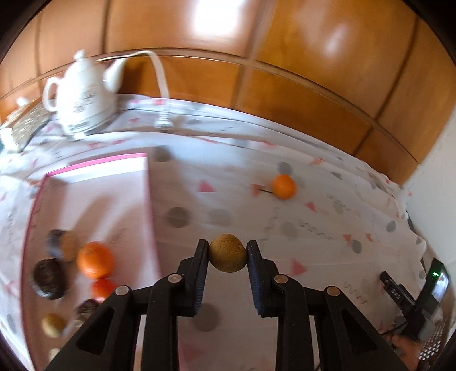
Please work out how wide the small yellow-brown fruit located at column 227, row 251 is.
The small yellow-brown fruit located at column 227, row 251: about 2.4 cm.
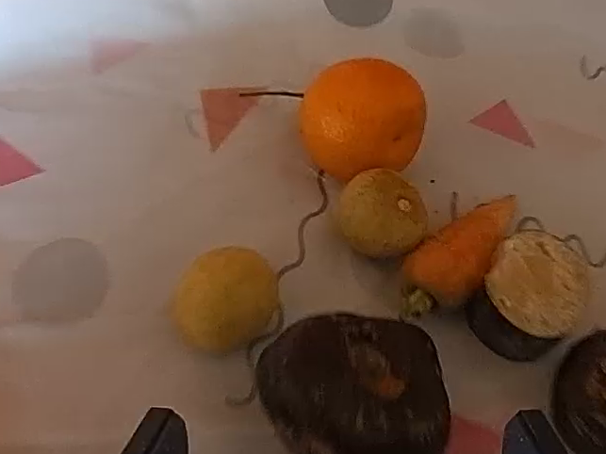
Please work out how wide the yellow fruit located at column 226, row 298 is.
The yellow fruit located at column 226, row 298: about 2.9 cm.
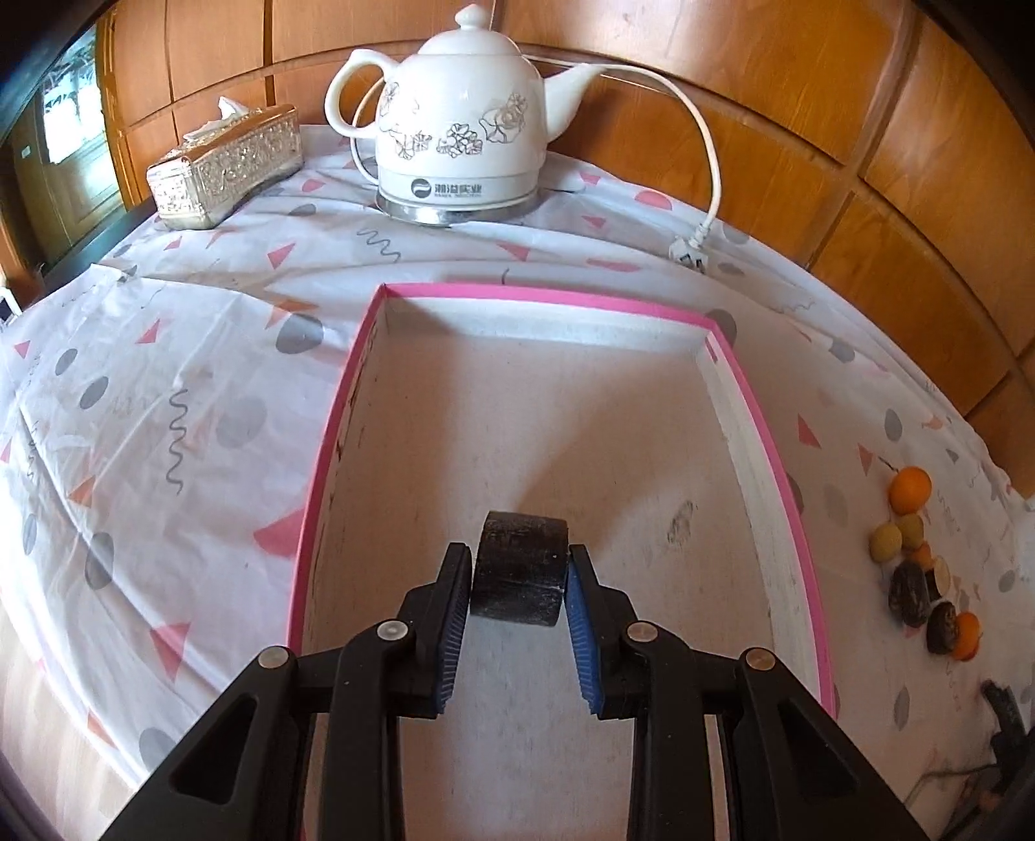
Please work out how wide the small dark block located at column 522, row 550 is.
The small dark block located at column 522, row 550: about 2.5 cm.
